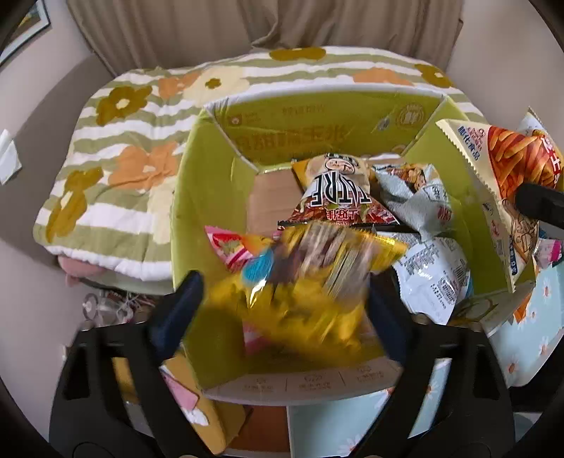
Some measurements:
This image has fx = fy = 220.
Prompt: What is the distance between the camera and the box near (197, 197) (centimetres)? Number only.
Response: 17.5

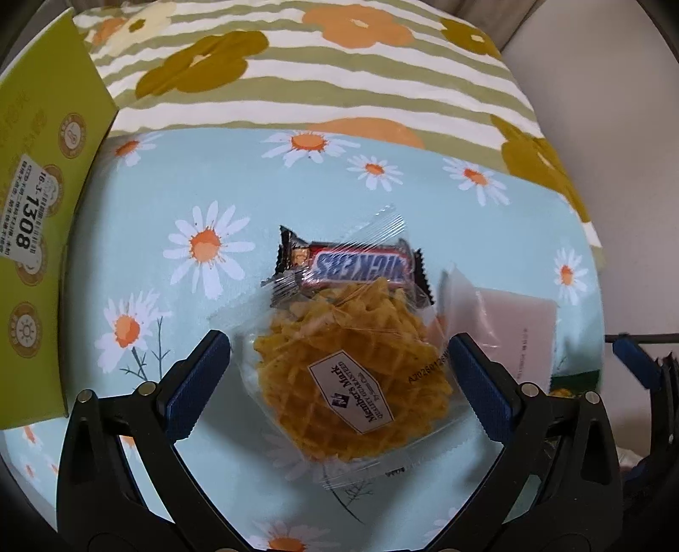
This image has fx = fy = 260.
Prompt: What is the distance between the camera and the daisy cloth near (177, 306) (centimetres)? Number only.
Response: 12.2

